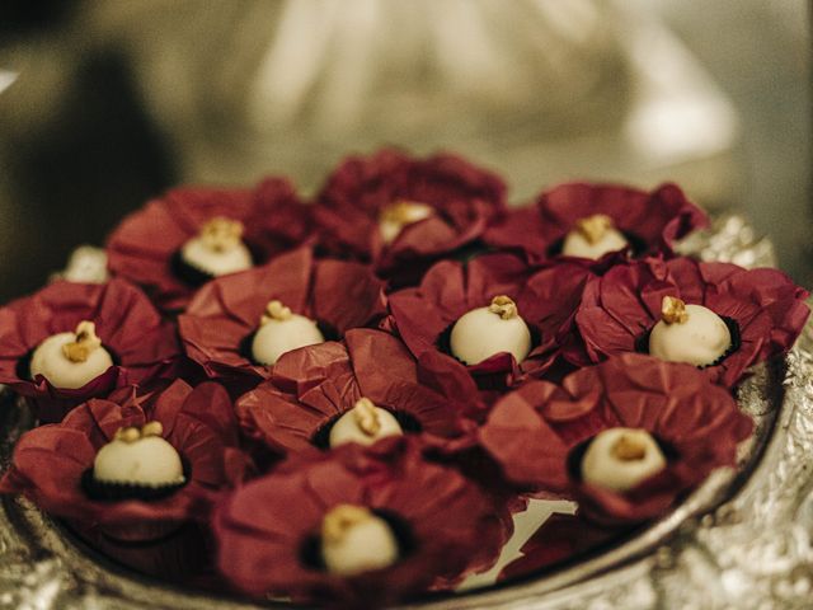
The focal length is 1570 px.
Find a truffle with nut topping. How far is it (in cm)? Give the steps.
Location: (71, 357)
Opposite edges: (31, 369), (104, 348)
Span in the image = sqrt((104 - 31)^2 + (369 - 348)^2) = 76 px
Actual span ≈ 2.8 cm
Distance = focal length * actual span / span in the image = 1570 * 2.8 / 76 = 57.8 cm
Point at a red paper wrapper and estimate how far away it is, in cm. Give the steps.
Location: (366, 483)
Opposite edges: (216, 534), (496, 516)
Span in the image = sqrt((496 - 216)^2 + (534 - 516)^2) = 281 px
Actual span ≈ 8.7 cm
Distance = focal length * actual span / span in the image = 1570 * 8.7 / 281 = 48.6 cm
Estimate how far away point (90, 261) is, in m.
0.715
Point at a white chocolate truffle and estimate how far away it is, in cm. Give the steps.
Location: (139, 459)
Opposite edges: (95, 459), (181, 460)
Span in the image = sqrt((181 - 95)^2 + (460 - 459)^2) = 86 px
Actual span ≈ 2.8 cm
Distance = focal length * actual span / span in the image = 1570 * 2.8 / 86 = 51.1 cm
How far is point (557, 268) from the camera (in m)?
0.590
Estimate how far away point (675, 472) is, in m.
0.484
